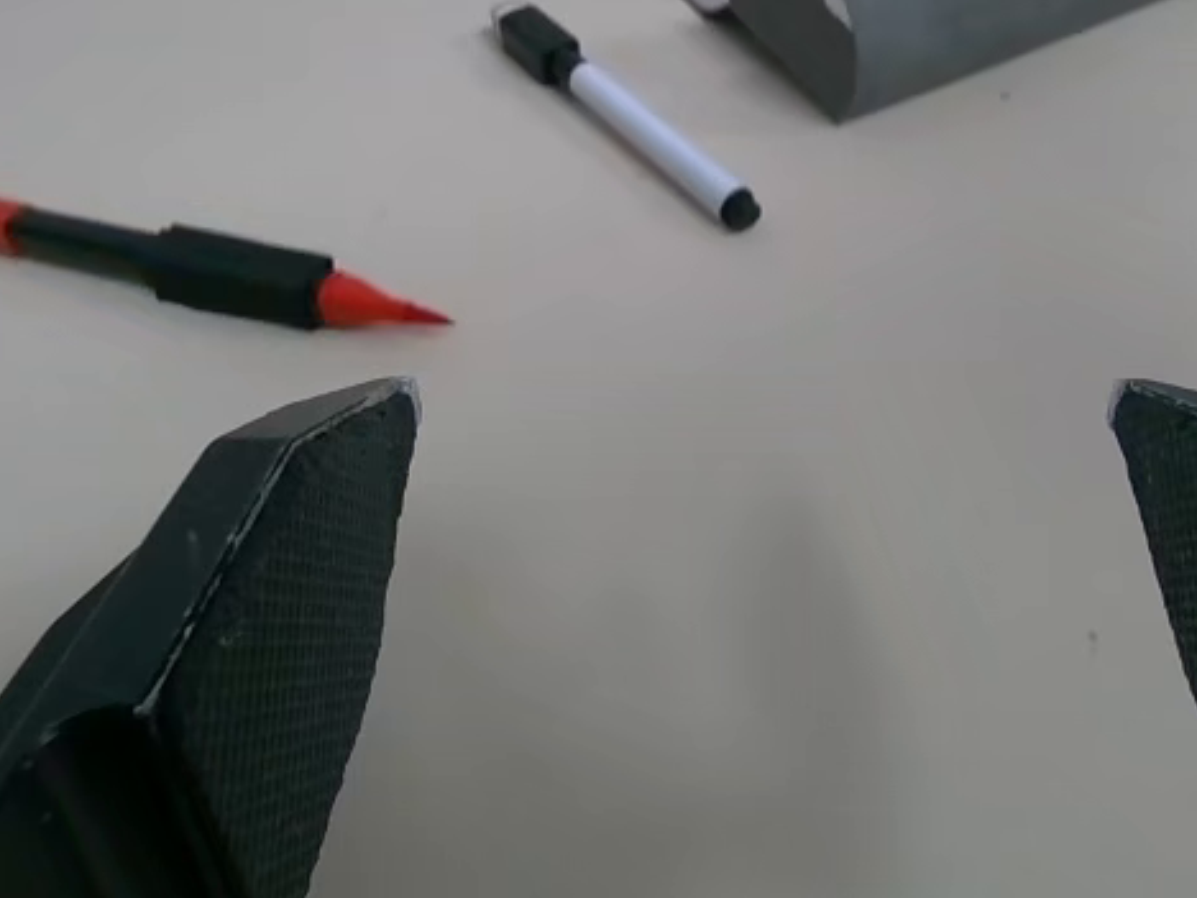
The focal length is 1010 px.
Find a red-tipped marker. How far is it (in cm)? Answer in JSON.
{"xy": [203, 269], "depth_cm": 21.3}
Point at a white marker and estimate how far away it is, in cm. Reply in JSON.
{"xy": [538, 44], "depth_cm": 27.0}
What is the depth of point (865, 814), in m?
0.14
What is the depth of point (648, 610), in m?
0.16
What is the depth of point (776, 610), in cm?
16.1
